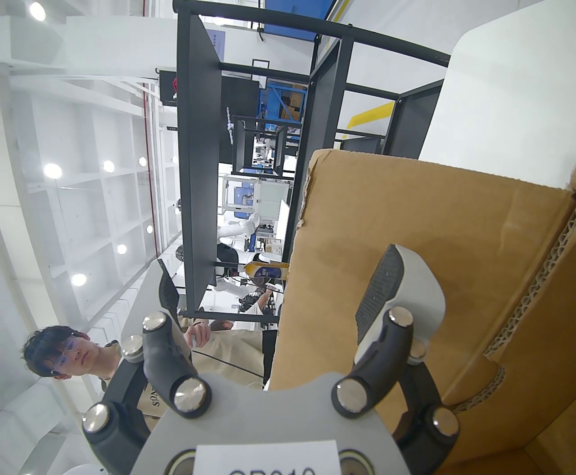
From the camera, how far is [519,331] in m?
0.110

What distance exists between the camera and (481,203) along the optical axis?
0.322 feet

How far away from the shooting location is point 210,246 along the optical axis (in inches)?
31.47

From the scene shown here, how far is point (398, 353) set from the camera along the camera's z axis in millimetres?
66

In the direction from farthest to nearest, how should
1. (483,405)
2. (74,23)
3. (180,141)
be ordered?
(74,23), (180,141), (483,405)

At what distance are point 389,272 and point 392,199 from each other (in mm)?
43

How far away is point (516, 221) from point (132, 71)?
420.9 centimetres

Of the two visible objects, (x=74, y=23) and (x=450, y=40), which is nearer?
(x=450, y=40)

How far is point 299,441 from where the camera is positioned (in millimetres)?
49

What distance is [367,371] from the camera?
62mm

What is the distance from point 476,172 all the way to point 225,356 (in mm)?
966

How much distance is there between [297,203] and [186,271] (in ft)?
1.442

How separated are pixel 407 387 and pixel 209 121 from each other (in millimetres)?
733

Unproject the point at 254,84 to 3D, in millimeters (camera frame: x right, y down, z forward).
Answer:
(-398, -1858, 2618)

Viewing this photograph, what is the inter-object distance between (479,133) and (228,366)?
97.5 cm

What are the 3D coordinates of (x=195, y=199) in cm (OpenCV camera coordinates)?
(-24.6, -9.2, 57.8)

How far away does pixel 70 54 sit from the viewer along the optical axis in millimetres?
2574

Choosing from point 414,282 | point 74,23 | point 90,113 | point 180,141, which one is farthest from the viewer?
point 90,113

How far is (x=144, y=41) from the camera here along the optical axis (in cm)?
263.5

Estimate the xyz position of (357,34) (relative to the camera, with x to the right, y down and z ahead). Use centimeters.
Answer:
(12.6, -36.0, 36.6)

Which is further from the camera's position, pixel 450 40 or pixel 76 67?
pixel 76 67

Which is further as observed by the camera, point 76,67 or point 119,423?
point 76,67

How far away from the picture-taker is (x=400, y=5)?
4.703 feet
